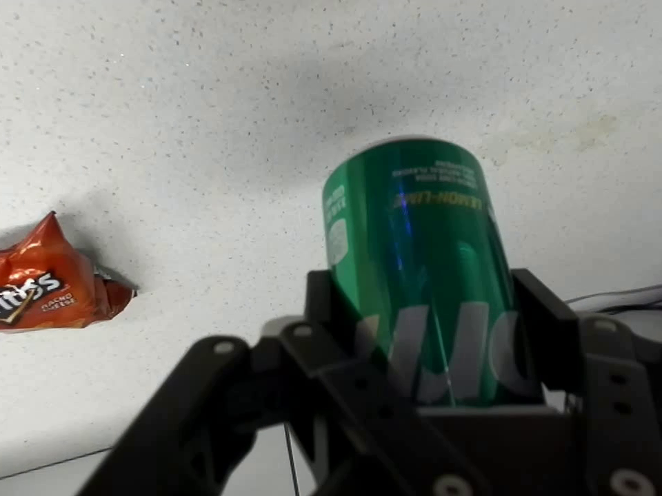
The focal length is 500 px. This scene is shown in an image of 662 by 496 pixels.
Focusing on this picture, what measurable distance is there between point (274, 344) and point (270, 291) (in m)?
0.405

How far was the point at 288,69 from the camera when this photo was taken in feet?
1.185

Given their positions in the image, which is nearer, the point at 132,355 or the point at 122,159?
the point at 122,159

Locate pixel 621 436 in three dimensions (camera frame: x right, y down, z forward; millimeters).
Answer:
(45, 29, 79)

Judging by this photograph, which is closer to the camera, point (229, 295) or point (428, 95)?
point (428, 95)

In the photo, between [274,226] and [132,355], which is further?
[132,355]

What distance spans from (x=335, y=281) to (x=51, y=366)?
0.494 meters

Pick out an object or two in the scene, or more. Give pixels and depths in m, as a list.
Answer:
- can (419,220): 0.140 m

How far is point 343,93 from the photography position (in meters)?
0.384

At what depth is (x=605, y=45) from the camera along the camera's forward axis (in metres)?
0.405

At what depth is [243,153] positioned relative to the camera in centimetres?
40.1

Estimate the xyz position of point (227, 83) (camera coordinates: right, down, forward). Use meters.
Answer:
(-0.074, -0.118, 0.359)

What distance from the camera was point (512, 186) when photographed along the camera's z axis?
0.493 meters

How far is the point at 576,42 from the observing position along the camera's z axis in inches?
15.67

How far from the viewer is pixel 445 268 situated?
13.3 cm

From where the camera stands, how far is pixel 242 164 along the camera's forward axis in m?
0.409

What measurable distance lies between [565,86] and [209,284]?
1.209 feet

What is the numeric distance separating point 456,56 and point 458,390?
0.326 m
